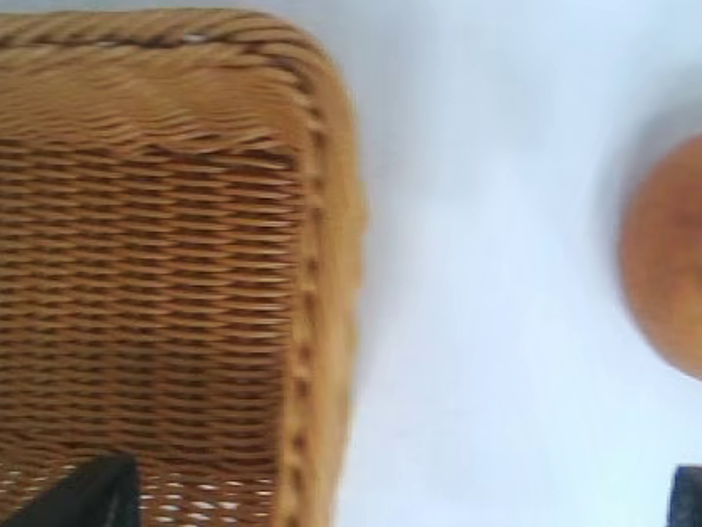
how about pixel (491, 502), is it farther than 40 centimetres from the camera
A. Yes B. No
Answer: B. No
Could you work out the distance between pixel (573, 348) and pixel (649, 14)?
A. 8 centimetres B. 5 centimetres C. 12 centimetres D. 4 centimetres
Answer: C. 12 centimetres
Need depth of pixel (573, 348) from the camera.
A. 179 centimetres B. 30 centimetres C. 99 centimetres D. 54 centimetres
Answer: B. 30 centimetres
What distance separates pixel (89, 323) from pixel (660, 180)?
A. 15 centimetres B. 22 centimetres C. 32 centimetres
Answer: B. 22 centimetres
